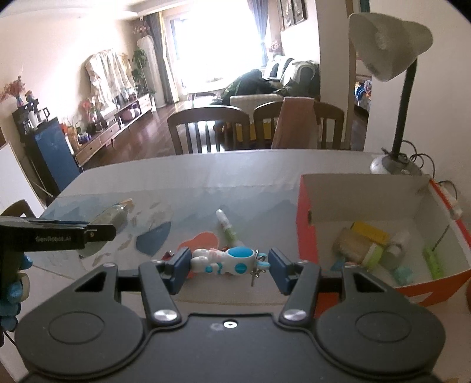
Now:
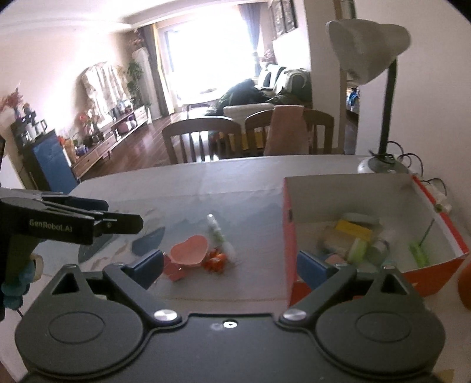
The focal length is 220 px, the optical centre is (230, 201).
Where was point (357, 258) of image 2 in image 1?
[373, 262]
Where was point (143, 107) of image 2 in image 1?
[147, 95]
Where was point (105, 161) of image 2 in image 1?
[108, 148]
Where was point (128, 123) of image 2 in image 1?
[132, 111]
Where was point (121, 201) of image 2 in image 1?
[124, 193]
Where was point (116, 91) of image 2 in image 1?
[120, 79]
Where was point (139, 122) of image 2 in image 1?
[144, 110]
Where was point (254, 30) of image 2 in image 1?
[262, 20]
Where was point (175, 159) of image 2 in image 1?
[180, 149]
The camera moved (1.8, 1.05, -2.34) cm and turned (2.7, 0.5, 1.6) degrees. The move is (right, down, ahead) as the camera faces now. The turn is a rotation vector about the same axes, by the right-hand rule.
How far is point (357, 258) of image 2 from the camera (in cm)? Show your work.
Same point in image 1: (373, 262)
Lens distortion: too large to triangulate
Depth ≈ 28.3 cm
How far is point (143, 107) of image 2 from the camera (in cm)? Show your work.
Same point in image 1: (147, 95)
Lens distortion: too large to triangulate
Depth ≈ 392.7 cm
